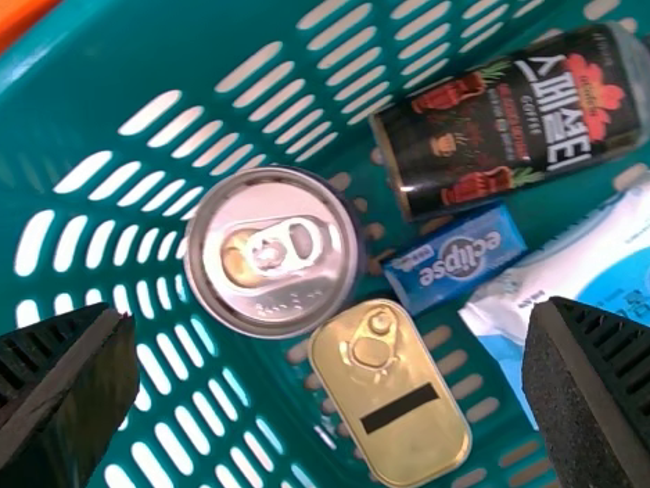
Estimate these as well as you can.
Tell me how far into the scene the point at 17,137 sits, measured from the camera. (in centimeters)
14.6 cm

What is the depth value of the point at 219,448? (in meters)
0.261 m

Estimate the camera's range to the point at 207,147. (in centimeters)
21.7 cm

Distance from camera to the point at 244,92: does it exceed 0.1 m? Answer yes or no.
yes

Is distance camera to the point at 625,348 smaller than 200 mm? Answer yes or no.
yes

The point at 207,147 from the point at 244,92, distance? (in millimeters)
32 mm

